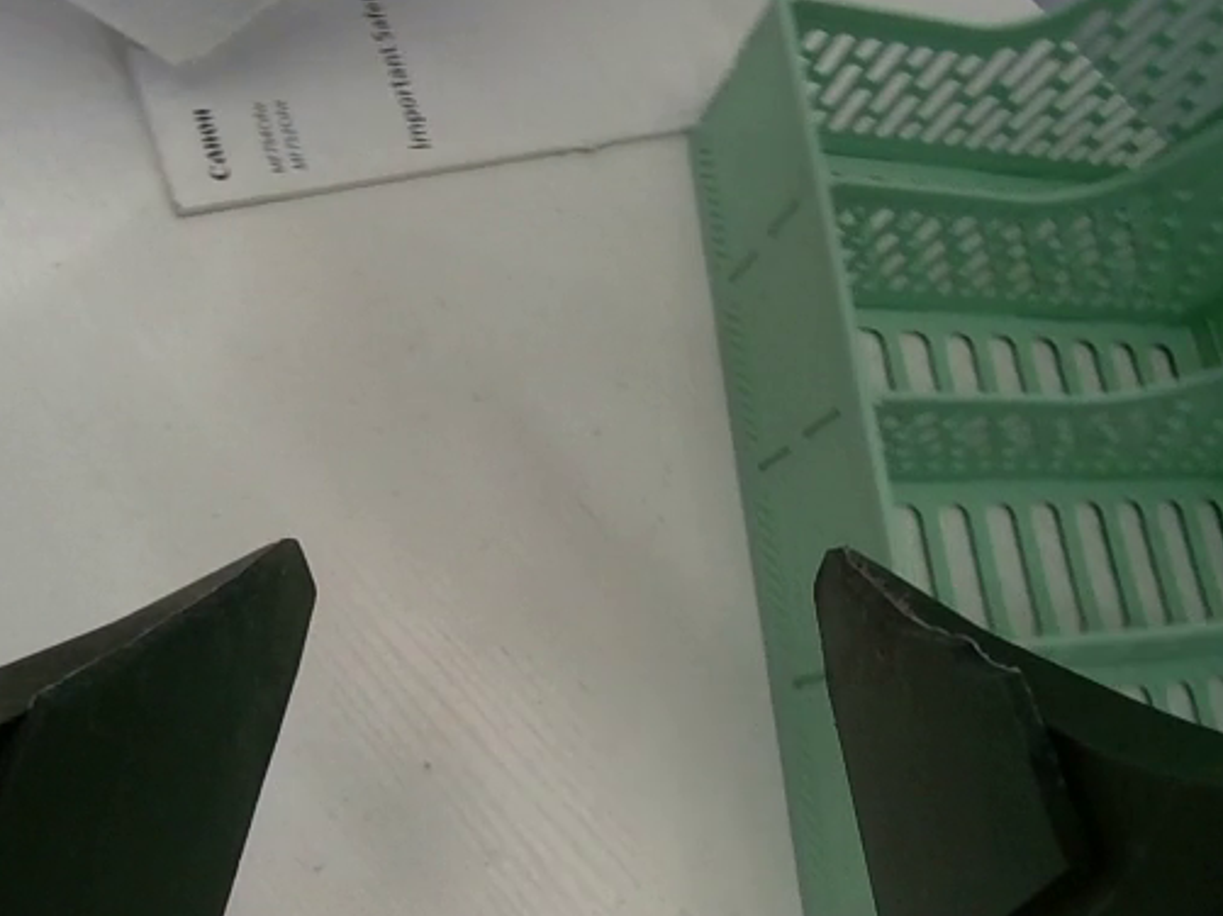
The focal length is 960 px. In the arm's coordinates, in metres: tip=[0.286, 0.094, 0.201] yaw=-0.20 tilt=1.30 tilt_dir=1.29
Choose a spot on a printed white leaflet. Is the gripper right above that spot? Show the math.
Printed white leaflet: at (383, 74)
Going straight down, the gripper lands at: (416, 725)
Offset right in the image ~ -0.036 m
Offset up in the image ~ 0.250 m
Image right, in the arm's axes = (cos(yaw), sin(yaw)) = (cos(-0.20), sin(-0.20)) = (0.980, -0.199)
Image up, in the arm's axes = (-sin(yaw), cos(yaw)) = (0.199, 0.980)
Move = offset right * image right + offset up * image up = -0.036 * (0.980, -0.199) + 0.250 * (0.199, 0.980) = (0.014, 0.252) m
New position = tip + move = (0.286, 0.094) + (0.014, 0.252) = (0.300, 0.346) m
Distance to move = sqrt(0.014**2 + 0.252**2) = 0.252 m
Lined up (within 0.02 m)? 0.252 >= 0.02, so no
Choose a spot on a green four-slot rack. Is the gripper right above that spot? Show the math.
Green four-slot rack: at (1041, 352)
Going straight down, the gripper lands at: (416, 725)
Offset right in the image ~ 0.271 m
Offset up in the image ~ 0.179 m
Image right, in the arm's axes = (cos(yaw), sin(yaw)) = (cos(-0.20), sin(-0.20)) = (0.980, -0.199)
Image up, in the arm's axes = (-sin(yaw), cos(yaw)) = (0.199, 0.980)
Move = offset right * image right + offset up * image up = 0.271 * (0.980, -0.199) + 0.179 * (0.199, 0.980) = (0.301, 0.121) m
New position = tip + move = (0.286, 0.094) + (0.301, 0.121) = (0.587, 0.215) m
Distance to move = sqrt(0.301**2 + 0.121**2) = 0.324 m
Lined up (within 0.02 m)? 0.324 >= 0.02, so no
